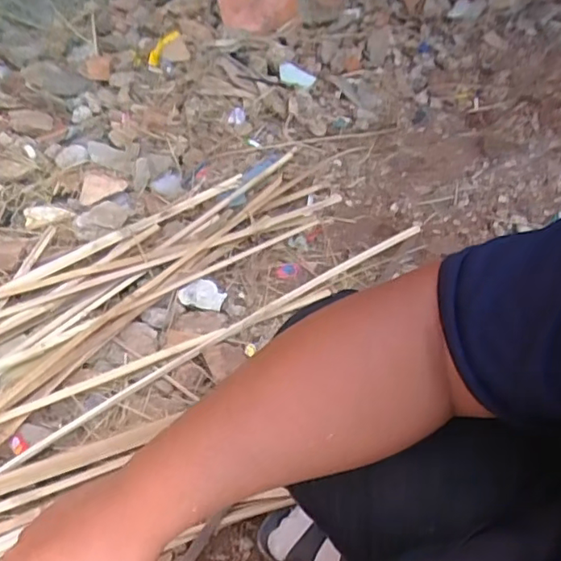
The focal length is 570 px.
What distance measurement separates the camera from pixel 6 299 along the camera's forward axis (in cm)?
92.1

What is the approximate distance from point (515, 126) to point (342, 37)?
0.509 meters

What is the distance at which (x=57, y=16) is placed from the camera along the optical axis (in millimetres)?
1459

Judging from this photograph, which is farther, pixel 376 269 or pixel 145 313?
pixel 376 269

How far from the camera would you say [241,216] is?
102.3 centimetres

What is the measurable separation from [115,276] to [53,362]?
0.175 metres

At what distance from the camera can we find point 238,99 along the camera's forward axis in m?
1.269

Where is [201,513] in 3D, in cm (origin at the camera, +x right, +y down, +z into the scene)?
(-4.8, 13.9, 34.2)

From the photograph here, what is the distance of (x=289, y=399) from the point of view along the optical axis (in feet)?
1.108

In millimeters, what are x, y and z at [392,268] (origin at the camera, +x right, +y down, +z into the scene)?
(203, -21, 1029)

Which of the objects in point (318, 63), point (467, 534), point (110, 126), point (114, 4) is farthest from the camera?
point (114, 4)

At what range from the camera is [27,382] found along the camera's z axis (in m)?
0.820

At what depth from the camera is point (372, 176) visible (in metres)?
1.170

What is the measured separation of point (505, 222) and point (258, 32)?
79.3 centimetres

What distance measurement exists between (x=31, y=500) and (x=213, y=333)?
34.0cm

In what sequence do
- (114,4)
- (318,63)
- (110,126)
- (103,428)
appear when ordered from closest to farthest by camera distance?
(103,428) < (110,126) < (318,63) < (114,4)

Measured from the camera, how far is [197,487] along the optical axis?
1.108 ft

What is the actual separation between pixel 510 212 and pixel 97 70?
965mm

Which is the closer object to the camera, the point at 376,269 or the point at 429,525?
the point at 429,525

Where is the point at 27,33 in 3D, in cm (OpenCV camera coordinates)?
(-65.9, -64.2, 148.3)

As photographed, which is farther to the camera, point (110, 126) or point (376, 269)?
point (110, 126)

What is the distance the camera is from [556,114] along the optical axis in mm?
1325

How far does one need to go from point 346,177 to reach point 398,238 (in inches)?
8.76
